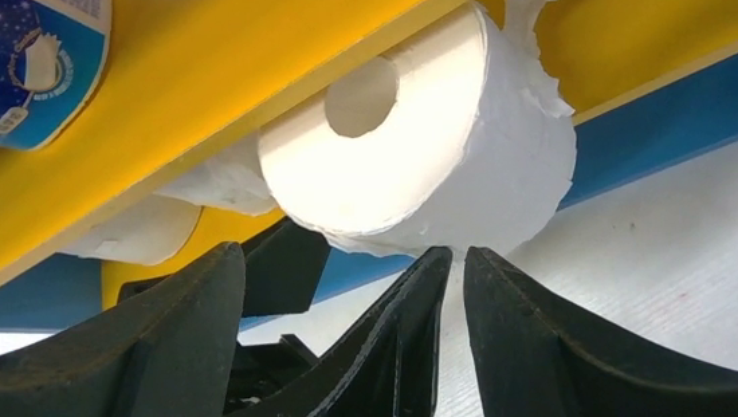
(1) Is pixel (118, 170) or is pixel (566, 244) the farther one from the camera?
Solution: pixel (566, 244)
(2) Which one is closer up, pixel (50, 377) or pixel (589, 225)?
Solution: pixel (50, 377)
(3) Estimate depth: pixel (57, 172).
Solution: 297 millimetres
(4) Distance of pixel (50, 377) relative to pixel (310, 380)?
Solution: 167 millimetres
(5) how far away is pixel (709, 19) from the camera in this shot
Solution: 255 millimetres
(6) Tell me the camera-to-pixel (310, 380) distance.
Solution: 225 millimetres
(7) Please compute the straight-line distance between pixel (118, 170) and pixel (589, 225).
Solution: 307 millimetres
